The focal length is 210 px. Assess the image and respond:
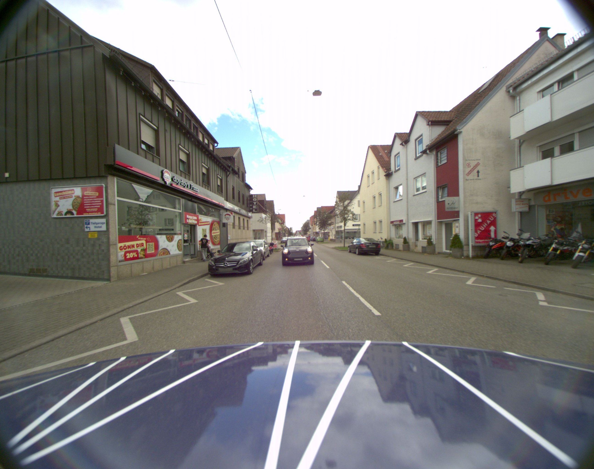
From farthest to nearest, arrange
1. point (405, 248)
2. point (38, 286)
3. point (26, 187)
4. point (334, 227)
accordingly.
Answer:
point (334, 227), point (405, 248), point (26, 187), point (38, 286)

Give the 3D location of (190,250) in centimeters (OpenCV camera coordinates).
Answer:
(-694, 88, 1347)

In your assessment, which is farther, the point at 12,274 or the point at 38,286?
the point at 12,274

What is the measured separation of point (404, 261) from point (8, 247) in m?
18.3

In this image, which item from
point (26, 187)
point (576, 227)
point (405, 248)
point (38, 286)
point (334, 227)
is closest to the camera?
point (38, 286)

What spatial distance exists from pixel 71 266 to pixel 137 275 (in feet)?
6.25

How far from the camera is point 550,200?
32.5 feet

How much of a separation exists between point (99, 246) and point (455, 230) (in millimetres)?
17588

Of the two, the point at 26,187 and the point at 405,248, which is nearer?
the point at 26,187

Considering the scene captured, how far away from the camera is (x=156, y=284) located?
7628 millimetres

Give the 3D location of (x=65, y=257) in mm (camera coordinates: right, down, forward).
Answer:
(-8145, 741, 7299)

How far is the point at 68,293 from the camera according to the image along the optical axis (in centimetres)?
623

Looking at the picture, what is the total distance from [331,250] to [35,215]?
20977 millimetres

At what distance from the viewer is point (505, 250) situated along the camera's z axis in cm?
1033

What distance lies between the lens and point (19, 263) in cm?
752

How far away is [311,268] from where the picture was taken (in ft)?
35.6

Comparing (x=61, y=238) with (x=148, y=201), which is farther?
(x=148, y=201)

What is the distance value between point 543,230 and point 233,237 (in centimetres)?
2174

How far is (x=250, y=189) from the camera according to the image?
29271mm

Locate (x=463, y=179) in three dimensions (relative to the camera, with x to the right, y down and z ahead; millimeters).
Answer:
(9289, -3202, 11724)

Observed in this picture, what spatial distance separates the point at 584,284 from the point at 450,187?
7950 millimetres

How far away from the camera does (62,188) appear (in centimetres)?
726

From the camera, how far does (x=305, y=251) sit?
1111cm
